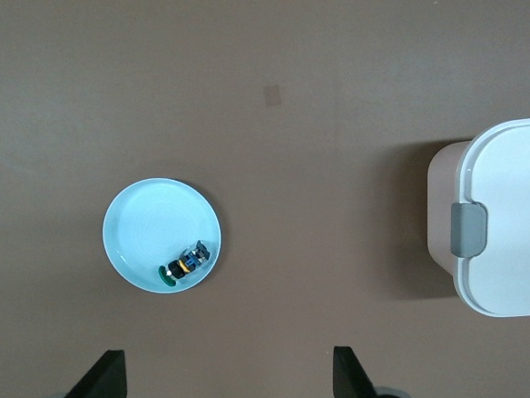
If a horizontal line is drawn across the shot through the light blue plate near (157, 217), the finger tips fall below it.
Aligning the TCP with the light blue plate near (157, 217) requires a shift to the left.
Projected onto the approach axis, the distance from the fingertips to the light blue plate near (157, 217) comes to 398mm.
